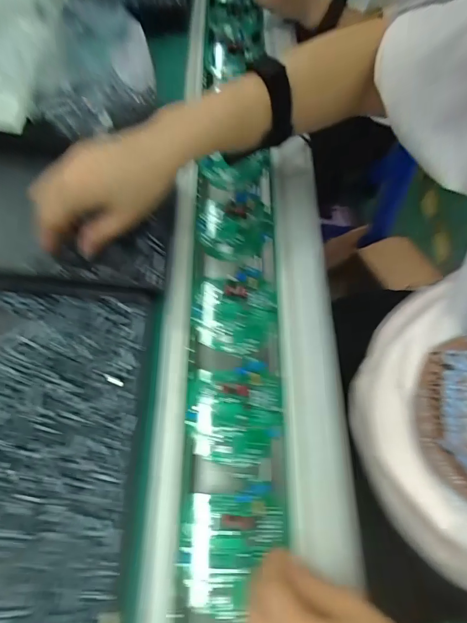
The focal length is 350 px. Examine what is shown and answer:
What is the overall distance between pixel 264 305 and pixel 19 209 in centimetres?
28.8

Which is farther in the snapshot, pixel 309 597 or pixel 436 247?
pixel 436 247

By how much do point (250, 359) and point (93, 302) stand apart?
15.7 centimetres

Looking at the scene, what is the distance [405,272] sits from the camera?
1414 mm

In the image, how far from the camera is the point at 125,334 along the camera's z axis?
323mm

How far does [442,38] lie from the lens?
0.920 ft

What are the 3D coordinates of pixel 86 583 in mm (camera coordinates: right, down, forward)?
(-103, 190, 247)

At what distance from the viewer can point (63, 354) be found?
12.11 inches

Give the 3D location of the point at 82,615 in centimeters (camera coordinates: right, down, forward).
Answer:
(-10.2, 20.6, 24.0)

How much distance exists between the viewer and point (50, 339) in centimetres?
31.3

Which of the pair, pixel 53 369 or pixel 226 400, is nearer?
pixel 53 369

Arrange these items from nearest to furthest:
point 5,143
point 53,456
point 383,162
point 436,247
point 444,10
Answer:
point 53,456
point 444,10
point 5,143
point 383,162
point 436,247

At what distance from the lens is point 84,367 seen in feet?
1.000

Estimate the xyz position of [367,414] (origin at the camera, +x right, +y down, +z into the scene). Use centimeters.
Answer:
(14.7, 11.3, 39.0)

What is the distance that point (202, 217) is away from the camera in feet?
1.355

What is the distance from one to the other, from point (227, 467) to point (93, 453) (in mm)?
110

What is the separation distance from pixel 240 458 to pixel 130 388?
0.114m

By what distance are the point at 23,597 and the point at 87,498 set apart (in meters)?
0.069

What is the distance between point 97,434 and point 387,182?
3.518 feet

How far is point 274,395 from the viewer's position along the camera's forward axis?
0.333 metres

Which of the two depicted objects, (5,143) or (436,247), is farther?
(436,247)

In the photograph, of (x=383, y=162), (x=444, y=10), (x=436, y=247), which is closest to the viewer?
(x=444, y=10)

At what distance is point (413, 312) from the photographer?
42.9 centimetres
